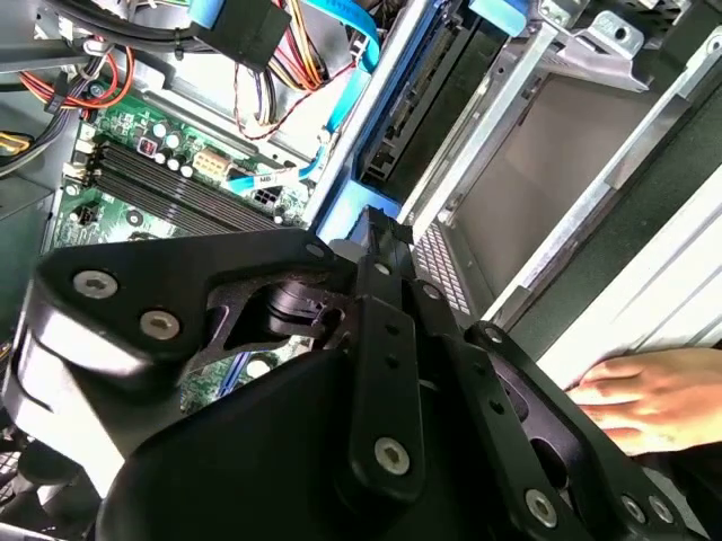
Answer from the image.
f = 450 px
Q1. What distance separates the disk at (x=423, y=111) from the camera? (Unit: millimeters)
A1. 149 mm

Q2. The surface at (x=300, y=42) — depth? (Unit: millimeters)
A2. 215 mm

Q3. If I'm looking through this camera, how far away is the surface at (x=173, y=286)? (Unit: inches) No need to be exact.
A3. 3 in

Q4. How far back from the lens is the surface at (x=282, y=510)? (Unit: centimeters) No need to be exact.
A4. 6 cm

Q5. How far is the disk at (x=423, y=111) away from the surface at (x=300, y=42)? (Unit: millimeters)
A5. 101 mm

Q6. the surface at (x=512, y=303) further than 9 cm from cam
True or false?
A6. true

